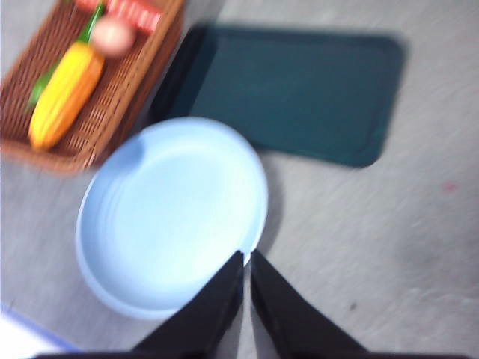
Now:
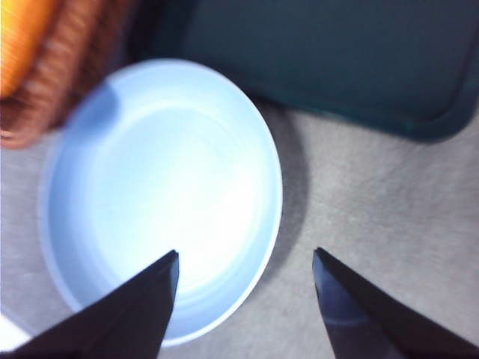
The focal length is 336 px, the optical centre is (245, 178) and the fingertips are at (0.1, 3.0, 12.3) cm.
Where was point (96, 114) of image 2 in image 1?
[128, 156]
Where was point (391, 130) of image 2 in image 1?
[334, 161]
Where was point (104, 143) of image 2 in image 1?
[133, 174]
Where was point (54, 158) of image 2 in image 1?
[94, 185]
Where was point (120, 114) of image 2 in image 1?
[146, 157]
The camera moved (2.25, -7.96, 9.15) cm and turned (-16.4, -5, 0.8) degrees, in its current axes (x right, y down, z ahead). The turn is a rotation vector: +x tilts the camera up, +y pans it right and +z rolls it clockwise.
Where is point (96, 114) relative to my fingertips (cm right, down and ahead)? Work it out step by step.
Match in image 1: (128, 156)
Lens distortion: small
Corrected for the turn = (128, 156) rotated by (16.4, 5, -0.8) degrees = (153, 58)
Shift in x = 153 − 96 = 57 px
Pixels from centre = 153 − 245 = -92 px
Depth = (focal length × move right − pixels from centre × move ahead) / shift = (336 × 2.25 − (-92) × 9.15) / 57 = (756 − (-841.8)) / 57 = 1597.8 / 57 = 28.0 cm
Right of the camera = (x − centre x) × depth / focal length = (96 − 245) × 28.0 / 336 = -12.4 cm
Down from the camera = (y − centre y) × depth / focal length = (114 − 178) × 28.0 / 336 = -5.3 cm
Offset = (right, down, depth) − fingertips = (-12.4, -5.3, 28.0) − (0.1, 3.0, 12.3) = (-12.5, -8.3, 15.7) cm
Between the fingers? no
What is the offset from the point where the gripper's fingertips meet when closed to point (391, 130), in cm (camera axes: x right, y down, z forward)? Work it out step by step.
Match in image 1: (334, 161)
Lens distortion: small
Corrected for the turn = (334, 161) rotated by (16.4, 5, -0.8) degrees = (372, 57)
Shift in y = 57 − 130 = -73 px
Pixels from centre = 57 − 178 = -121 px
Depth = (focal length × move down − pixels from centre × move ahead) / shift = (336 × (-7.96) − (-121) × 9.15) / (-73) = (-2674.56 − (-1107.15)) / (-73) = -1567.41 / (-73) = 21.5 cm
Right of the camera = (x − centre x) × depth / focal length = (391 − 245) × 21.5 / 336 = 9.3 cm
Down from the camera = (y − centre y) × depth / focal length = (130 − 178) × 21.5 / 336 = -3.1 cm
Offset = (right, down, depth) − fingertips = (9.3, -3.1, 21.5) − (0.1, 3.0, 12.3) = (9.2, -6.1, 9.2) cm
Between the fingers? no
